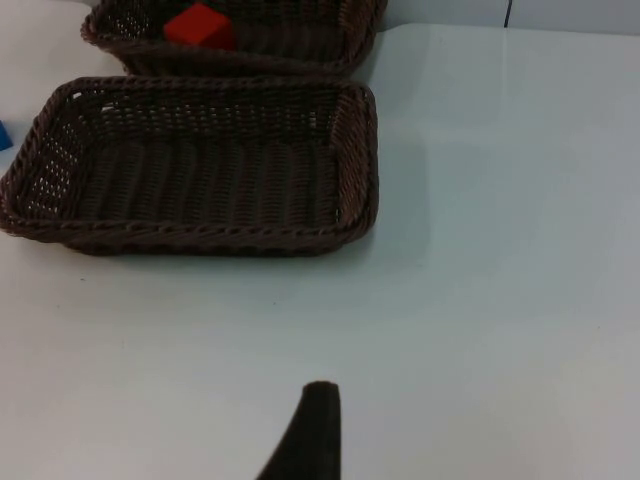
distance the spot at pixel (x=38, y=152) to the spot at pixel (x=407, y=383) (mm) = 354
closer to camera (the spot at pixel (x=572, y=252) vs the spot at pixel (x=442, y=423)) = spot at pixel (x=442, y=423)
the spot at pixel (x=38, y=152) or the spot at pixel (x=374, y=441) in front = spot at pixel (x=374, y=441)
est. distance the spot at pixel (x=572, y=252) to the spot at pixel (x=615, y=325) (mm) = 72
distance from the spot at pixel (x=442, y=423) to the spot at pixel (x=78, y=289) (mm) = 300
